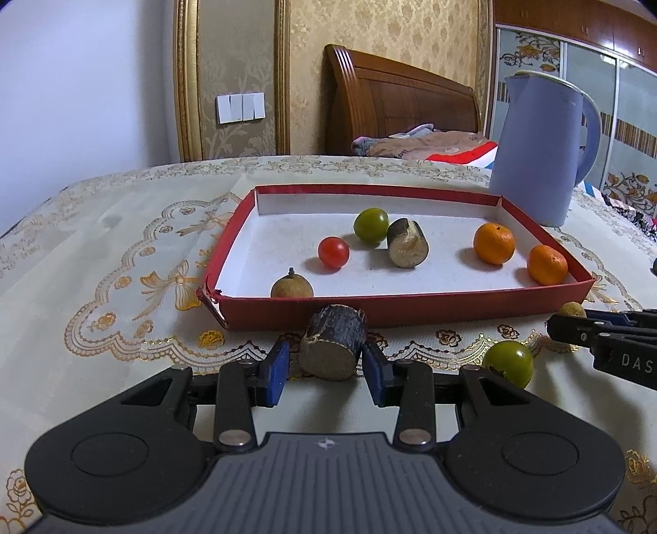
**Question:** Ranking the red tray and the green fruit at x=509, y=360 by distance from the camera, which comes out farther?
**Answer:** The red tray, it's more distant.

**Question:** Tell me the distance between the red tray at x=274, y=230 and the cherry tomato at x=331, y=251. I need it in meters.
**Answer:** Just about 0.090 m.

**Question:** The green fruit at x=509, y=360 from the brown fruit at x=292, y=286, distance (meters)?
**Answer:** It comes to 0.142 m.

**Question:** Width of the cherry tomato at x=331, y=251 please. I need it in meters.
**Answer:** That'd be about 0.027 m.

